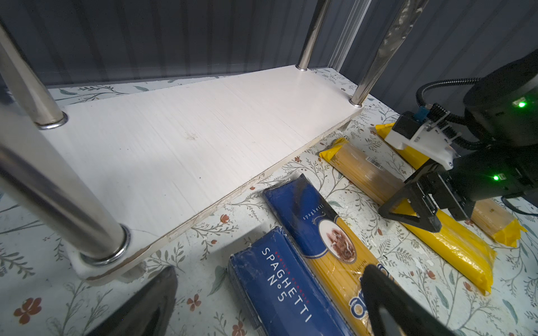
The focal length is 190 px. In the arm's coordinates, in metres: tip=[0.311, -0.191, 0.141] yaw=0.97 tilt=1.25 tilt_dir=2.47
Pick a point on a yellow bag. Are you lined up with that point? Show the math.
Yellow bag: at (456, 244)
Where the gripper would land, going straight down: (240, 321)
Offset right in the picture ≈ 0.312 m
Offset up in the picture ≈ 0.088 m
Picture right, in the arm's axes = (cos(yaw), sin(yaw)) = (cos(0.97), sin(0.97)) = (0.565, 0.825)
Picture up, in the arm's axes = (-sin(yaw), cos(yaw)) = (-0.825, 0.565)
Move = offset right * picture right + offset up * picture up = 0.312 * (0.565, 0.825) + 0.088 * (-0.825, 0.565) = (0.104, 0.307) m
New position = tip + move = (0.311, -0.191) + (0.104, 0.307) = (0.415, 0.116) m
Distance to move = sqrt(0.104^2 + 0.307^2) = 0.324 m
Lined up (within 0.02 m)? 0.324 >= 0.02, so no
